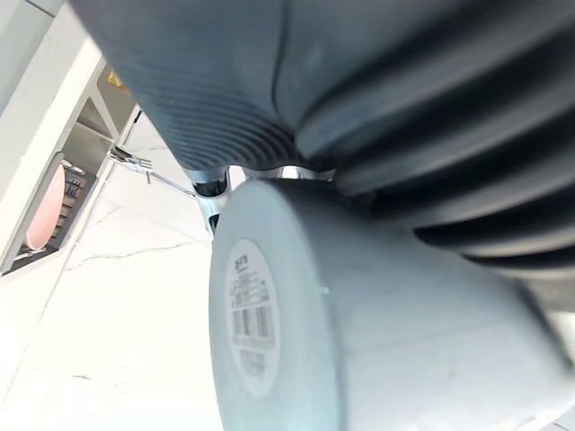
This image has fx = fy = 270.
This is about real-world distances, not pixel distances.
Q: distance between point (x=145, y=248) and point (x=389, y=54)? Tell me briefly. Just about 1.10 m.
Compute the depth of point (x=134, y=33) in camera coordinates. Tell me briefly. Looks like 0.05 m.
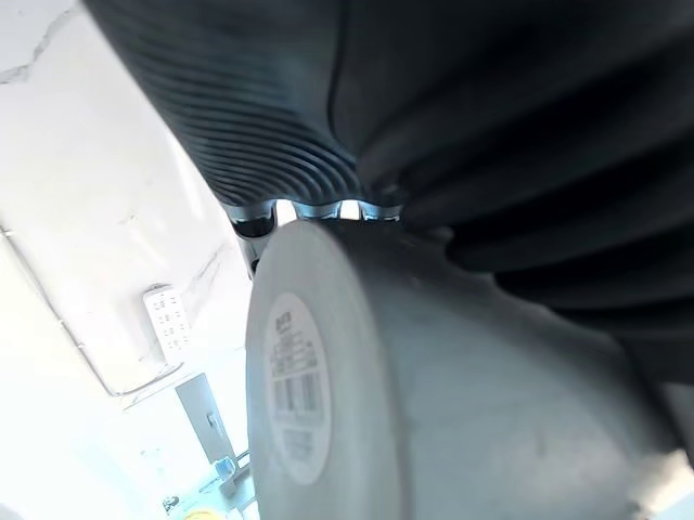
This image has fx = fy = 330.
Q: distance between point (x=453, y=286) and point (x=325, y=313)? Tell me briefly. Just about 0.03 m.
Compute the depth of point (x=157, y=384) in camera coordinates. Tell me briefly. Looks like 0.76 m.
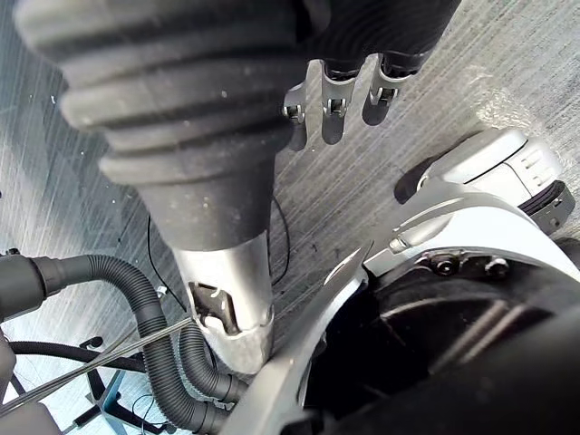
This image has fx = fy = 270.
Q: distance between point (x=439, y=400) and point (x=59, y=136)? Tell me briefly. Just about 1.41 m.
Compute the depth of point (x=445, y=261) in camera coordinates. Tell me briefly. Looks like 0.11 m.
